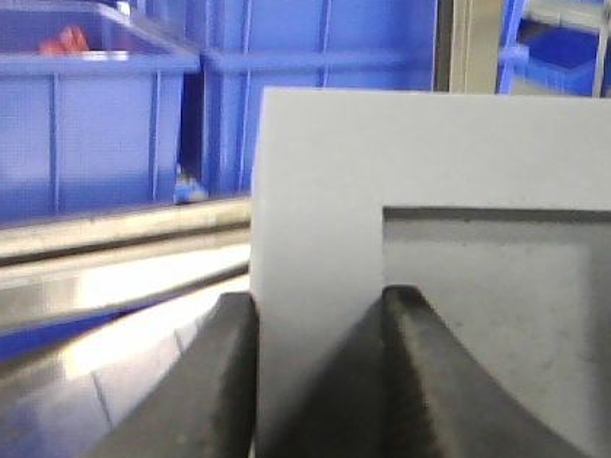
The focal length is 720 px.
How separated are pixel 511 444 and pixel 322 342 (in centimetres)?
4.2

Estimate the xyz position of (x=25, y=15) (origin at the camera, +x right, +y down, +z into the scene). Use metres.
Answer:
(-0.369, -0.282, 0.942)

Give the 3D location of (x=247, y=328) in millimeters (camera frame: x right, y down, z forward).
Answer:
(-8, 14, 107)

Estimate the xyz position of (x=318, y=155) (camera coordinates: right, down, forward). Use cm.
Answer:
(0.2, -1.2, 11.4)

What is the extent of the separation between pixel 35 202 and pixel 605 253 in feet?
2.229

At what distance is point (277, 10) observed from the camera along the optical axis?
77.0cm

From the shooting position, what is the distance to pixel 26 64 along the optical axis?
0.642m

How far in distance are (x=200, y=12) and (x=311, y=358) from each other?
2.421ft

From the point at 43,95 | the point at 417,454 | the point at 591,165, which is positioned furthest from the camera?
the point at 43,95

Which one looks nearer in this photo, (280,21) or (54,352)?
(54,352)

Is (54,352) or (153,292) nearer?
(54,352)

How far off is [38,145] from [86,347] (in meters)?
0.202

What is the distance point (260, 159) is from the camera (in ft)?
0.390

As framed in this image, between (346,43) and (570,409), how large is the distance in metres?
0.750

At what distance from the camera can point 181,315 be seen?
67.6cm

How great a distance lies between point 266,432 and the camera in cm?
11.2

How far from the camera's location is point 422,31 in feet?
2.859

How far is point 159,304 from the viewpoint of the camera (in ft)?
2.373

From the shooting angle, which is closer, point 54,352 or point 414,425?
point 414,425

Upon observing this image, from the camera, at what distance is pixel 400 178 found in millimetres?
114

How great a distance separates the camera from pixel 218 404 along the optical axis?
3.42 inches

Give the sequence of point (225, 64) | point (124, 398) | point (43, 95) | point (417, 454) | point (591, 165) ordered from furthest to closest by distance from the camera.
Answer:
point (225, 64), point (43, 95), point (124, 398), point (591, 165), point (417, 454)

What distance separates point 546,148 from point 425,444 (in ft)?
0.181
